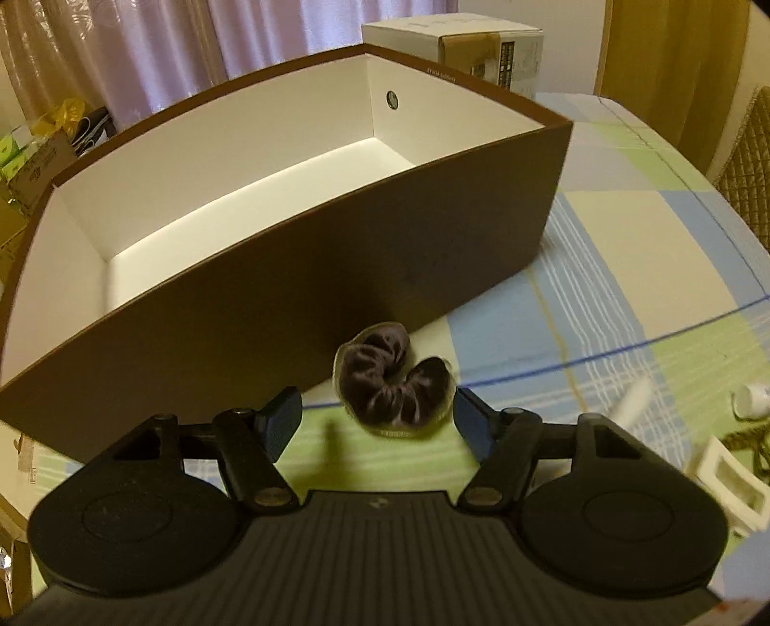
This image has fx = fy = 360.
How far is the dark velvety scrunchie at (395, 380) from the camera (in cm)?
18.3
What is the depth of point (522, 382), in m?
0.200
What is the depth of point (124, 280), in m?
0.283
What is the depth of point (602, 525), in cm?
4.5
